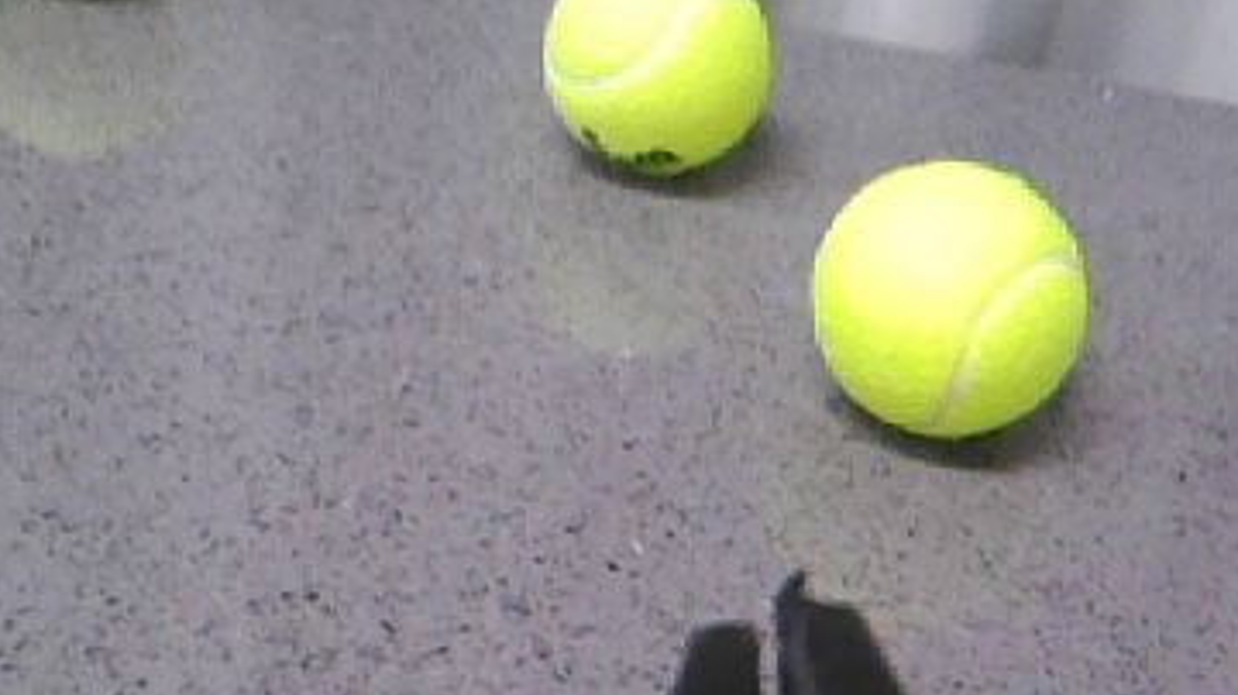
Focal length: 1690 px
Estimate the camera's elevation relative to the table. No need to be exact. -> approximately 24 cm
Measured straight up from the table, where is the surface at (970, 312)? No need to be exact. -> approximately 4 cm
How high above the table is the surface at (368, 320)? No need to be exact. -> approximately 0 cm
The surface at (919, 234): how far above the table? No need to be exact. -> approximately 5 cm
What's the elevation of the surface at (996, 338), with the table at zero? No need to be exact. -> approximately 4 cm
